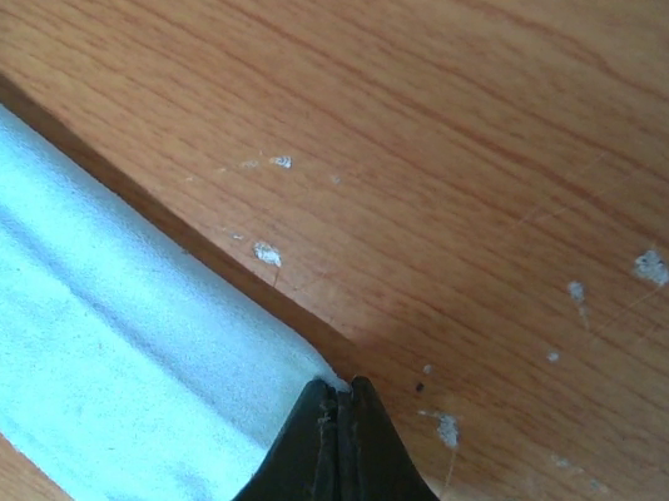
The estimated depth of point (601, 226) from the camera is 8.2 cm.
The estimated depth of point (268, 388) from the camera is 9.9 cm.
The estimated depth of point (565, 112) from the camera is 8.0 cm.
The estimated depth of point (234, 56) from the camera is 9.1 cm.
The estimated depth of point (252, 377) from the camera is 10.0 cm.
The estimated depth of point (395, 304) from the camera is 9.3 cm.
